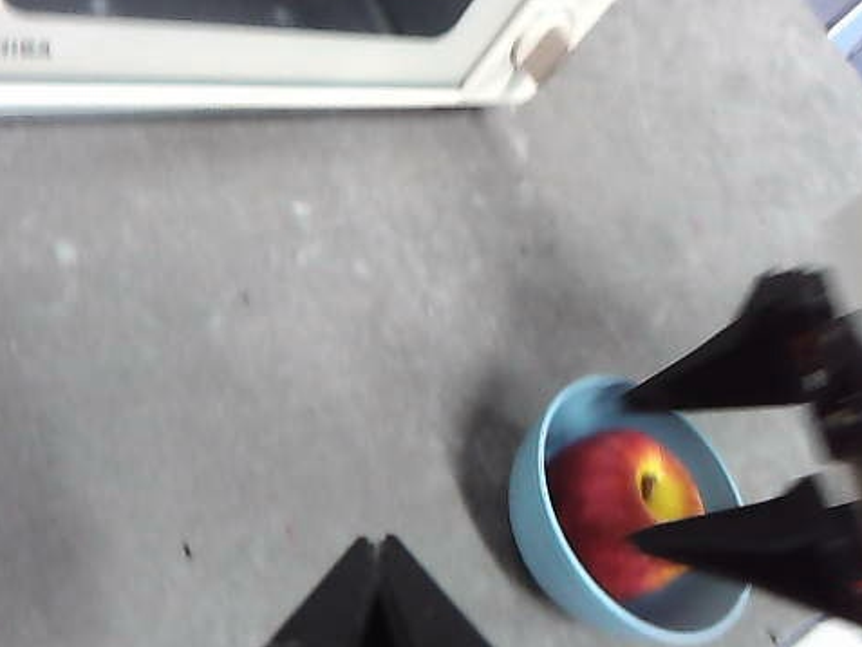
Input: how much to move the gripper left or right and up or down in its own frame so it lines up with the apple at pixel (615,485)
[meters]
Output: Move the gripper 0.102 meters right and 0.106 meters down.
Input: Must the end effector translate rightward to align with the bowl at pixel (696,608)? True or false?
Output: true
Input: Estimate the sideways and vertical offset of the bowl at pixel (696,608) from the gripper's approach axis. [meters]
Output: Aligning the claw with the bowl at pixel (696,608) in the end effector's frame takes 0.139 meters right and 0.158 meters down.
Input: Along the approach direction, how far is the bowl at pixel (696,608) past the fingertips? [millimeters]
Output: Roughly 197 millimeters.
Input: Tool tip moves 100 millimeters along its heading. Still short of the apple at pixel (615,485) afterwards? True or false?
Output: true
